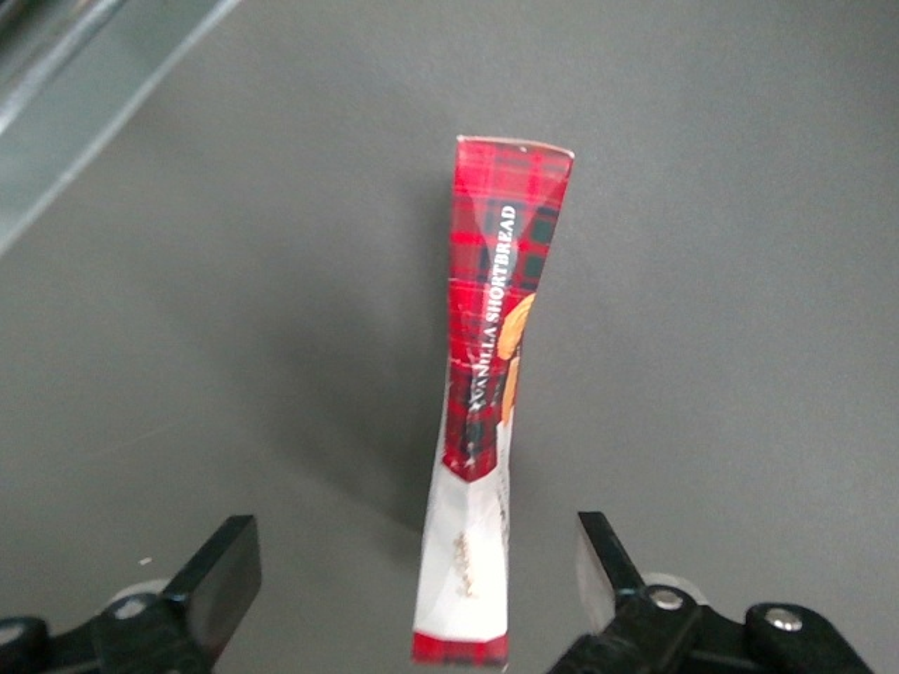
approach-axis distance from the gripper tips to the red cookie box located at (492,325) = 4.1 cm
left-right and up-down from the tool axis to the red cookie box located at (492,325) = Right: 2.6 cm, then up: 5.3 cm
